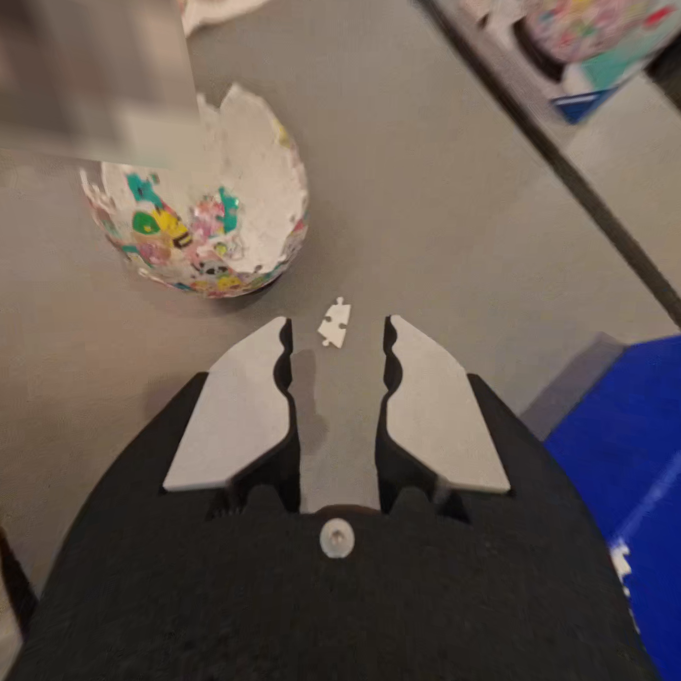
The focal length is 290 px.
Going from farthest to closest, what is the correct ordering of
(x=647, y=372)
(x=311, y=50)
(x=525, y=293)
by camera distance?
(x=311, y=50) → (x=525, y=293) → (x=647, y=372)

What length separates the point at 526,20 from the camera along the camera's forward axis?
28.9 centimetres

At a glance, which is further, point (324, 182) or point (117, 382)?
point (324, 182)

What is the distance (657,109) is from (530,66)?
6.19 inches

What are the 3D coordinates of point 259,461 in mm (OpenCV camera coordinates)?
(-19, 28, 65)

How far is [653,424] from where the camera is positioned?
0.183 m

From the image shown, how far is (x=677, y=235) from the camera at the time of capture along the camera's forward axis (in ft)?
0.982

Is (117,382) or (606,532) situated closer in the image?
(606,532)

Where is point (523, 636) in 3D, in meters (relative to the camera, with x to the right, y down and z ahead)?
(0.025, 0.041, 0.039)

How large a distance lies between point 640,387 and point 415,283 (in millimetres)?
189

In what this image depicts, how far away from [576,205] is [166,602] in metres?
0.411

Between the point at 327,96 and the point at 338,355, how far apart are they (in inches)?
10.53

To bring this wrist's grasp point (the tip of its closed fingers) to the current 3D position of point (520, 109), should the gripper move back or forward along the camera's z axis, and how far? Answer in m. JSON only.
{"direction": "forward", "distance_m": 0.166}

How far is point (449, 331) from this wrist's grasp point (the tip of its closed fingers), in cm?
15.8

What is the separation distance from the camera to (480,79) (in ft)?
1.023

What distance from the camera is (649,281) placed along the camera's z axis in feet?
0.948

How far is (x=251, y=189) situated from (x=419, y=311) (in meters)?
0.169

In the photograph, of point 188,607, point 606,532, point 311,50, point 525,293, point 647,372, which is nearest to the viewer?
point 188,607

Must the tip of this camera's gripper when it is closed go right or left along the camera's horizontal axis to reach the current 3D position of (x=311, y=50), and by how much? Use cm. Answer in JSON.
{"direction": "left", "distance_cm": 3.0}

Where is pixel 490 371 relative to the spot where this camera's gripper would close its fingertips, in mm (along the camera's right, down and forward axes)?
(138, 38, 119)

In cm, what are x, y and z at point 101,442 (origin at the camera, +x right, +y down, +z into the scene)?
(-18.9, 8.0, 22.6)

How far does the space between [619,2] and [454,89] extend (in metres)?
0.129

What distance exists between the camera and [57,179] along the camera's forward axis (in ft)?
0.840

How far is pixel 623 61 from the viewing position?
25.3 cm

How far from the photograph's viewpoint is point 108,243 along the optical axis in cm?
25.1

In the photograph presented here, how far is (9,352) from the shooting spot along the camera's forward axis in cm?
23.0

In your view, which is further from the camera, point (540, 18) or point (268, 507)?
point (540, 18)
